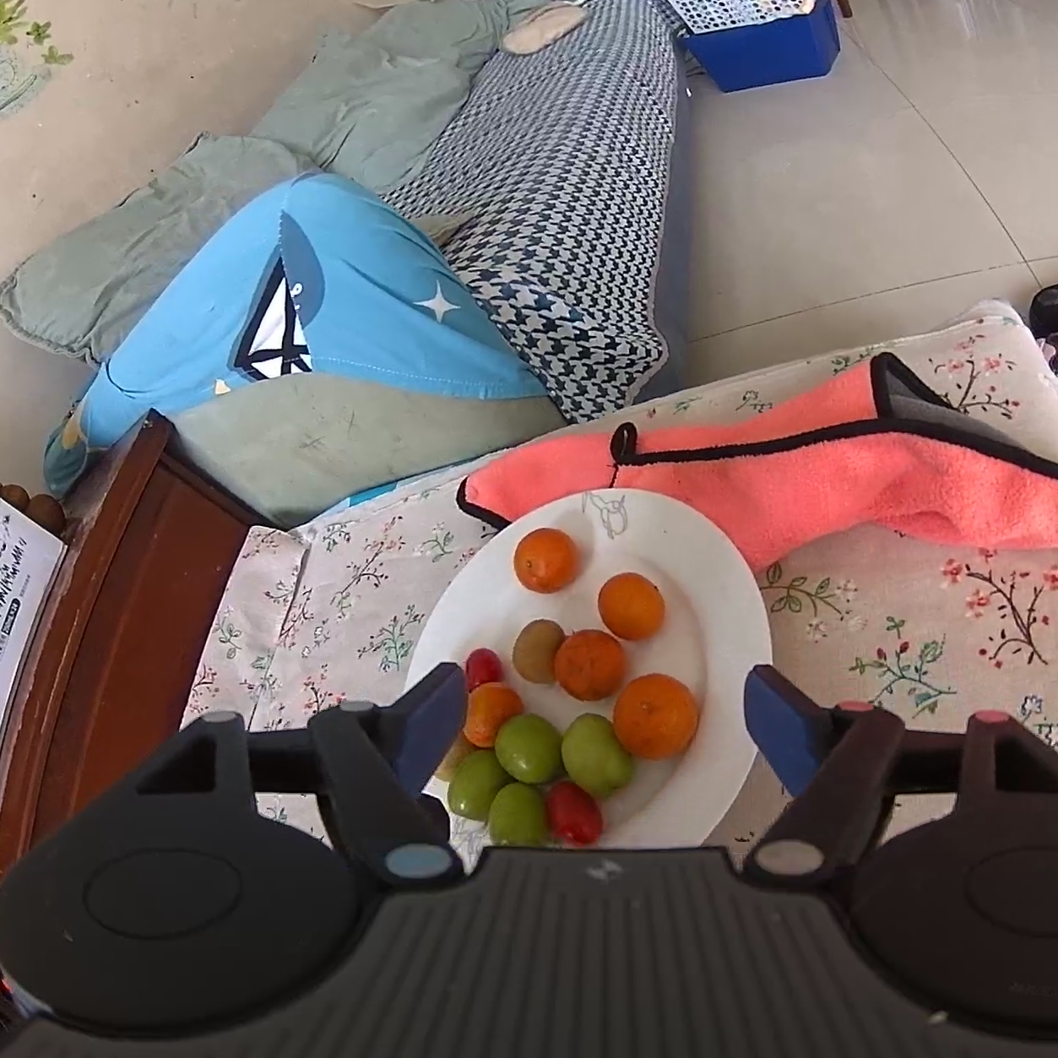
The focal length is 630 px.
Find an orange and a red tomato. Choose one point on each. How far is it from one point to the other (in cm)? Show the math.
Orange: pixel (655, 717), depth: about 23.0 cm
Red tomato: pixel (571, 811), depth: about 23.6 cm
Difference in the image plane: about 5.4 cm
Depth difference = 23.6 - 23.0 = 0.6 cm
Straight-line distance = sqrt(difference in the image plane^2 + depth difference^2) = sqrt(5.4^2 + 0.6^2) = 5.4 cm
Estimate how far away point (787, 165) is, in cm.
104.1
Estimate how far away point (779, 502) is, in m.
0.247
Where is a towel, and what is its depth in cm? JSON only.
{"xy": [866, 446], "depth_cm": 22.9}
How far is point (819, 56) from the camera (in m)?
1.160
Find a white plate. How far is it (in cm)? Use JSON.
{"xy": [717, 632], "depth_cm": 25.5}
